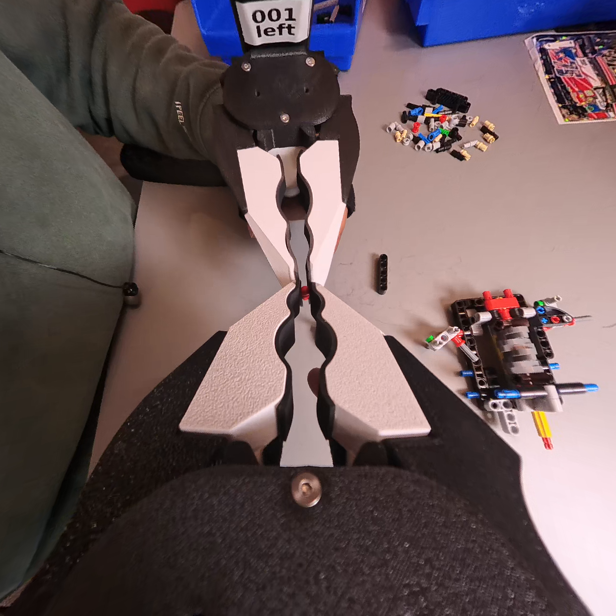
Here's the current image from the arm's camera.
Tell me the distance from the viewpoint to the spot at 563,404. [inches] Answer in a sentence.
The spot at 563,404 is at a depth of 7.6 in.
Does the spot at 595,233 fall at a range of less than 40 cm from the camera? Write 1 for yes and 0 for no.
1
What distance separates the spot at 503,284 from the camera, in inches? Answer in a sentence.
The camera is separated from the spot at 503,284 by 9.1 in.
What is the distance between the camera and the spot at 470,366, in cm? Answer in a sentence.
From the lens, the spot at 470,366 is about 20.6 cm away.
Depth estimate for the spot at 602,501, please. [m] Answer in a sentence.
The camera is separated from the spot at 602,501 by 0.172 m.
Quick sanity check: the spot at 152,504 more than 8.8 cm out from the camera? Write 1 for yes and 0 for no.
0
